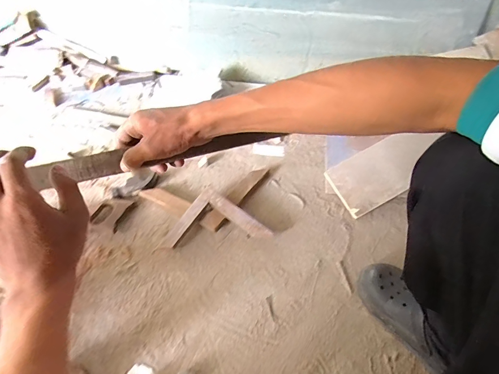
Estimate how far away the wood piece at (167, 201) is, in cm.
82.2
